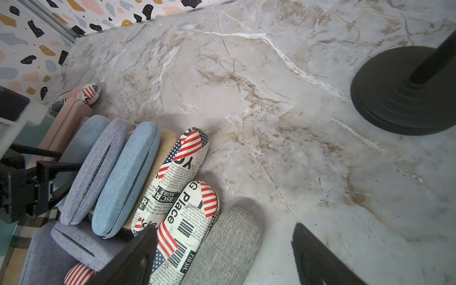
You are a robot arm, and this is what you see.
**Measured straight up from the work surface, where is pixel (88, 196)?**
0.073m

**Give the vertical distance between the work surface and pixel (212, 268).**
0.034m

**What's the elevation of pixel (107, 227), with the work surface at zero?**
0.060m

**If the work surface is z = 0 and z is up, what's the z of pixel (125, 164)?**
0.067m

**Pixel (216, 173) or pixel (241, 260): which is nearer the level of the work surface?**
pixel (216, 173)

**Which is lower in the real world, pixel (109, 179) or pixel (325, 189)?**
pixel (325, 189)

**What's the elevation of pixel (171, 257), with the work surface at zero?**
0.031m

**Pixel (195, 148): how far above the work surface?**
0.049m

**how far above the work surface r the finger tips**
0.132m

